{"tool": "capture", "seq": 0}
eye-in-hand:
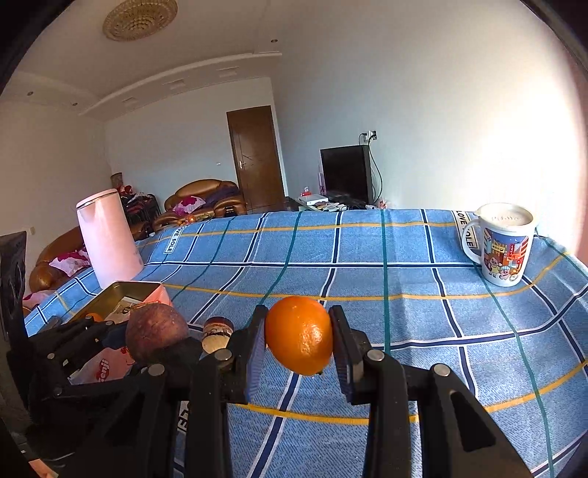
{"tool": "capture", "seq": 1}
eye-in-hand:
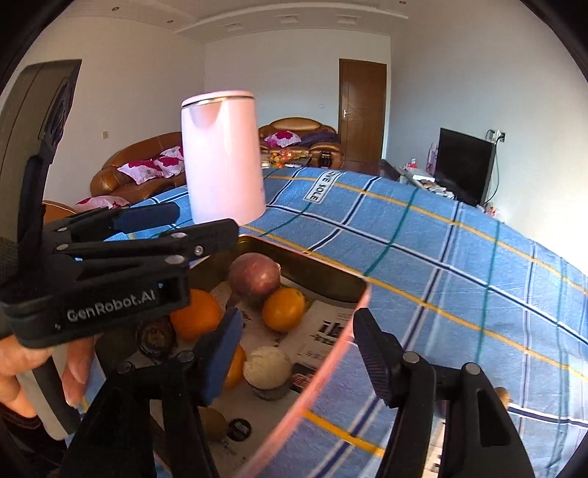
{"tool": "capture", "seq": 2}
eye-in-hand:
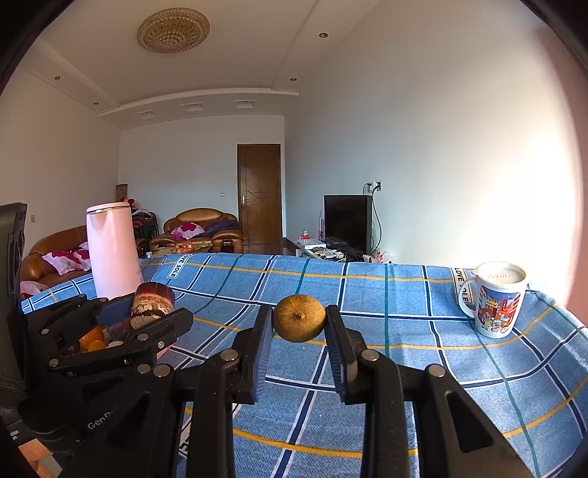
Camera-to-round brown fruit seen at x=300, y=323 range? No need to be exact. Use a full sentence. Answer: The z-distance from the camera to the round brown fruit seen at x=300, y=323 is 11 centimetres.
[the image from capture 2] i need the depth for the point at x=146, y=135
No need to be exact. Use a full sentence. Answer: The distance between the lens and the point at x=146, y=135 is 336 centimetres.
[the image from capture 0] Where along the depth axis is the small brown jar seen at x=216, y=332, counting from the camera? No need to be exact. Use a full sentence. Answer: The distance between the lens and the small brown jar seen at x=216, y=332 is 20 centimetres.
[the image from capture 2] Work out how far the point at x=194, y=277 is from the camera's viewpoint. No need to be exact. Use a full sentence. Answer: Relative to the camera, the point at x=194, y=277 sits at a depth of 47 centimetres.
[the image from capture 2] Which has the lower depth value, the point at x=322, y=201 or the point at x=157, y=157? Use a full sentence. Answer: Between the point at x=322, y=201 and the point at x=157, y=157, the one closer to the camera is the point at x=322, y=201.
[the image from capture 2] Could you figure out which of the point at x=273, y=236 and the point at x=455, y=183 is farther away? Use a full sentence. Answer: Checking the point at x=273, y=236 against the point at x=455, y=183, the farther from the camera turns out to be the point at x=273, y=236.
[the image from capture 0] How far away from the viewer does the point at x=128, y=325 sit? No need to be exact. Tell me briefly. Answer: The camera depth at the point at x=128, y=325 is 12 centimetres.
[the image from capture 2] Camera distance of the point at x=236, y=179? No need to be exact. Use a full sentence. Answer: Measured from the camera, the point at x=236, y=179 is 418 centimetres away.
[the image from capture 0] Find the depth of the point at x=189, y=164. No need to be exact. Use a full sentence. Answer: Measured from the camera, the point at x=189, y=164 is 372 centimetres away.
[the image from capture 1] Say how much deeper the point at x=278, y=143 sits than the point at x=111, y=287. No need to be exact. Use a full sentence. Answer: The difference in camera distance, the point at x=278, y=143 minus the point at x=111, y=287, is 304 centimetres.
